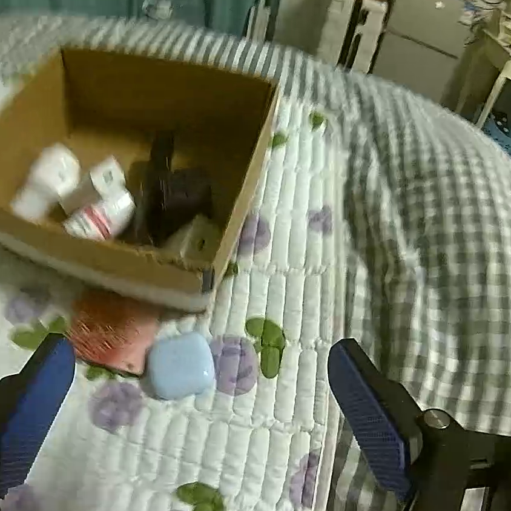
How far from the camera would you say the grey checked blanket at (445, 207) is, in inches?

approximately 11 inches

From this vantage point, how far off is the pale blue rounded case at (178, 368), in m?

approximately 0.26 metres

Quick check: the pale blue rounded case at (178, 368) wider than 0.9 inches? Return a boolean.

true

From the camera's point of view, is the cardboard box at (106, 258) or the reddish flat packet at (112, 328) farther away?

the reddish flat packet

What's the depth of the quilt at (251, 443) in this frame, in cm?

approximately 23 centimetres

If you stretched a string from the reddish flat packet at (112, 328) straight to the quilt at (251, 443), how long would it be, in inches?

approximately 6 inches

